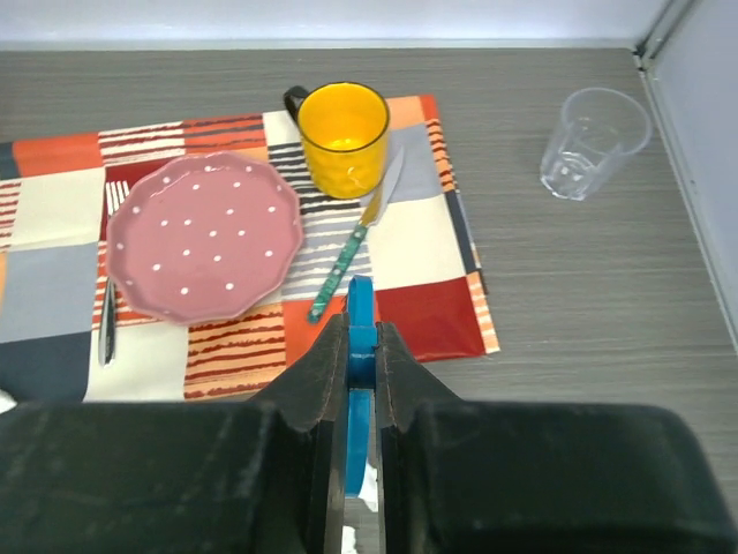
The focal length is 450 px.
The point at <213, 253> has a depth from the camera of 45.2 cm.
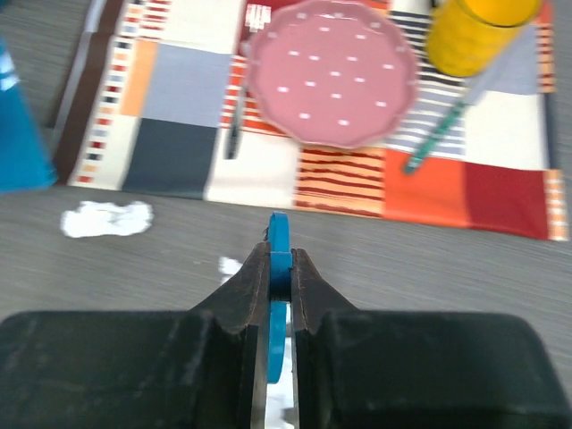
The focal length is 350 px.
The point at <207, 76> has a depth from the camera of 40.3 cm.
